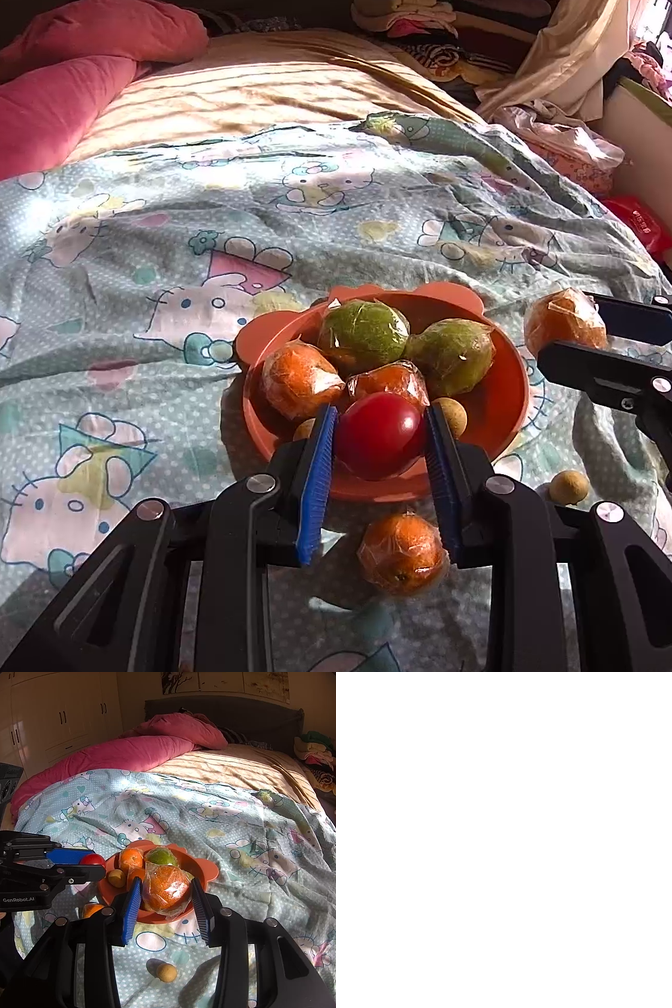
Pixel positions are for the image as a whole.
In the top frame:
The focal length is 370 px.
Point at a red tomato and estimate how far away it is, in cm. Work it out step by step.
Pixel: (378, 436)
Opposite edges: (377, 480), (383, 391)
Span in pixels = √((383 − 377)² + (480 − 391)²) = 89 px
Real span ≈ 2.8 cm
Depth = focal length × real span ÷ span in pixels = 370 × 2.8 ÷ 89 = 11.6 cm
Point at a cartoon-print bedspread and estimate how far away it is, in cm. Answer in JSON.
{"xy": [109, 304], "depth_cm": 19.8}
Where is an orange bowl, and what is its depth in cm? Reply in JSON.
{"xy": [504, 407], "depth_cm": 19.6}
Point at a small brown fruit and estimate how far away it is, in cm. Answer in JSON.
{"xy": [569, 488], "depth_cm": 17.8}
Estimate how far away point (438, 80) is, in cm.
124.3
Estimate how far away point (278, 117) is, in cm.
46.4
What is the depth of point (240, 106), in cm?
48.1
